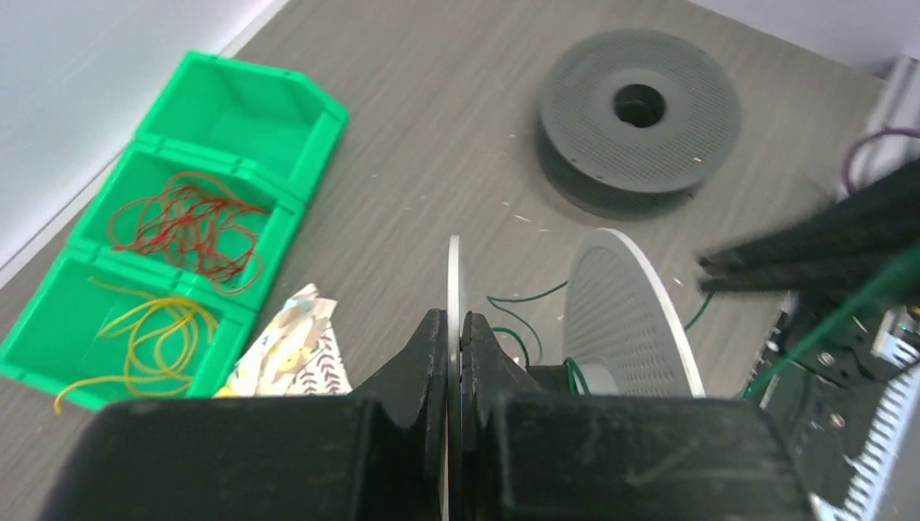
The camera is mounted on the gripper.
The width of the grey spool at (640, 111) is 18.9 centimeters.
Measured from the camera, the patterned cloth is 45.7 centimeters away.
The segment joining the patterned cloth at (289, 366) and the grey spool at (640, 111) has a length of 44.4 centimeters.
